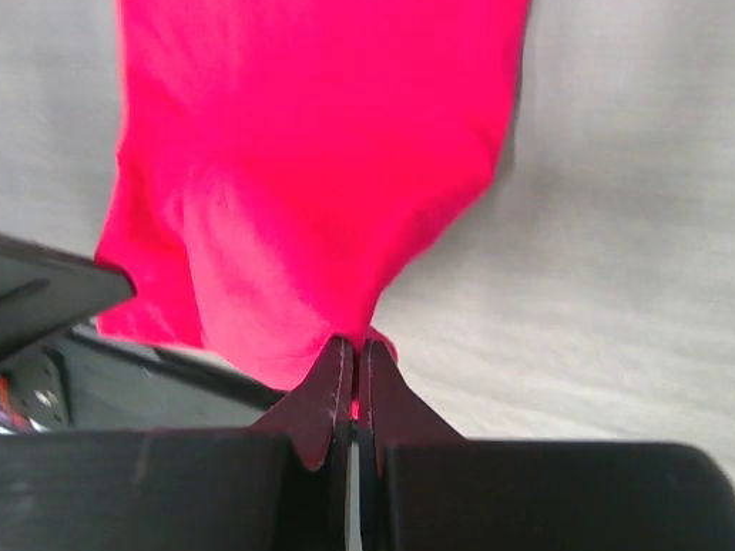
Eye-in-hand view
Do you think the point at <134, 390> or the point at <529, 363> is closer to the camera? Answer: the point at <529, 363>
What's the depth of the point at <395, 323> in this frame? Answer: Somewhere near 25.6 cm.
Distance from camera to the point at <312, 148> minus distance to the point at <291, 403>: what is it? Answer: Just about 12.2 cm.
The point at <685, 234> is how far from the point at <312, 148>? Answer: roughly 13.8 cm
